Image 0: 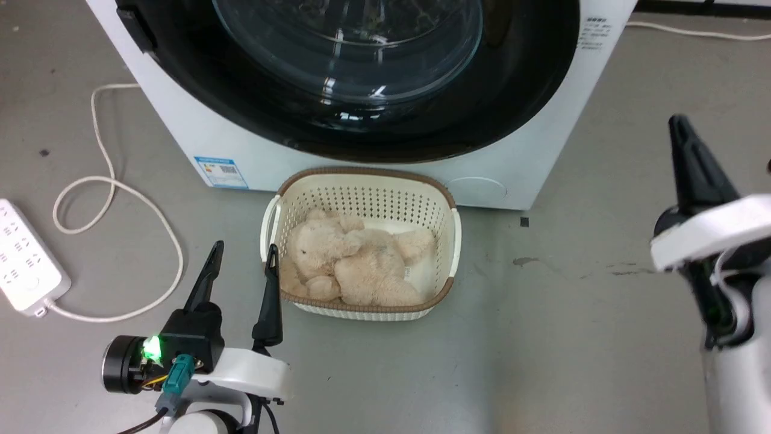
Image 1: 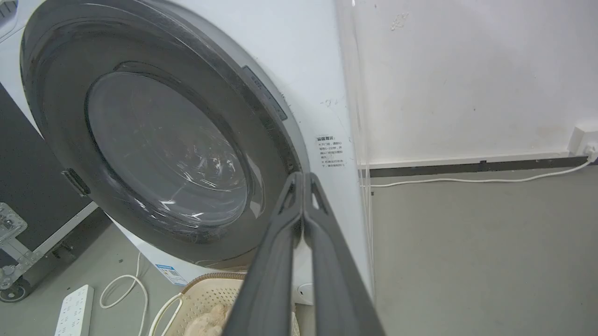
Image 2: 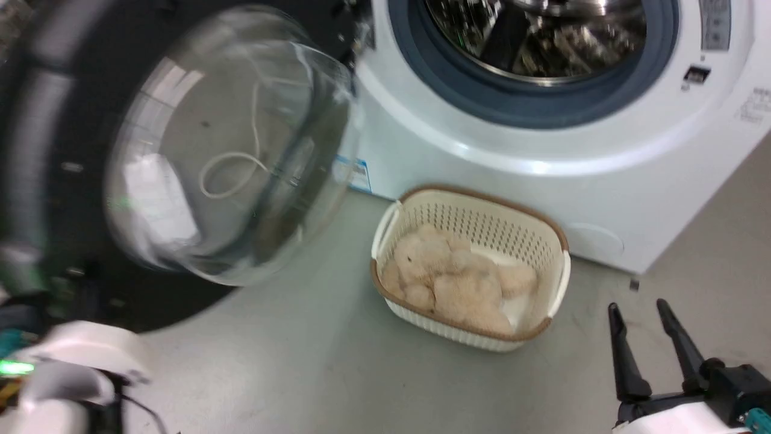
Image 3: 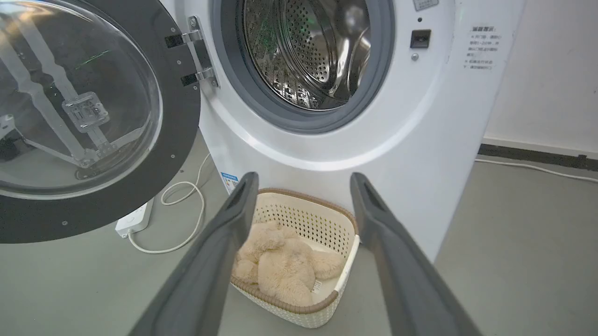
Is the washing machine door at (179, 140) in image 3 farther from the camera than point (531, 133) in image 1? no
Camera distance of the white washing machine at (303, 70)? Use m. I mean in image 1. roughly 0.243 m
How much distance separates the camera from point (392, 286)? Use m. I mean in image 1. roughly 0.586 m
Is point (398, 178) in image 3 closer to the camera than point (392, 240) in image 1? yes
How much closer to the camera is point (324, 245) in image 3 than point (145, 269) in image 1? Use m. 0.256 m
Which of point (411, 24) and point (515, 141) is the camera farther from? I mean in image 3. point (515, 141)
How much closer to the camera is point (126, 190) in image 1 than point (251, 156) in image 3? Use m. 0.119 m
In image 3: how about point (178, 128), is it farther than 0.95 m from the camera no
